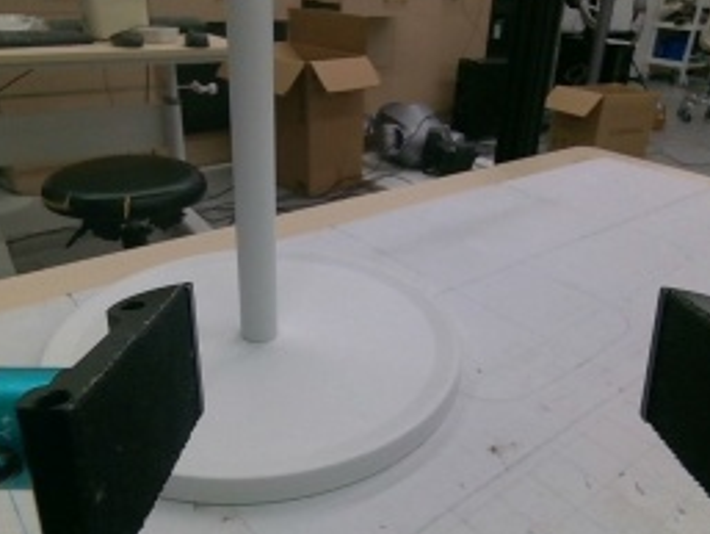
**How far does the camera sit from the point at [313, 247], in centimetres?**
44.1 centimeters.

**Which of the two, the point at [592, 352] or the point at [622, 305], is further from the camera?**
The point at [622, 305].

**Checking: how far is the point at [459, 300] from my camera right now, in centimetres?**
37.5 centimeters.

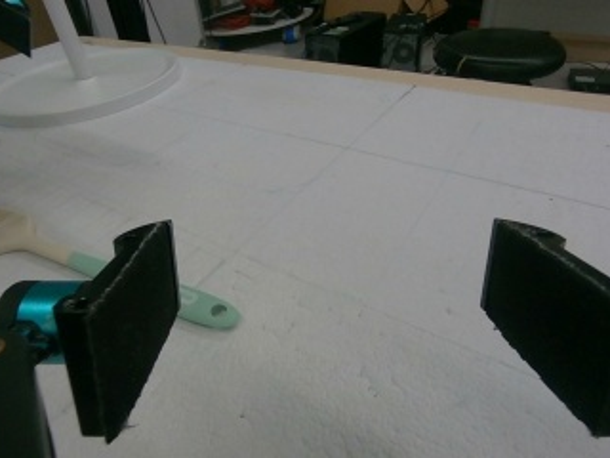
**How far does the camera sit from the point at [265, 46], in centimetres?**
230.7 centimeters.

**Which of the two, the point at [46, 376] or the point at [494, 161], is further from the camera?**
The point at [494, 161].

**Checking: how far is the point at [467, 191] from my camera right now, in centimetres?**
24.8 centimeters.

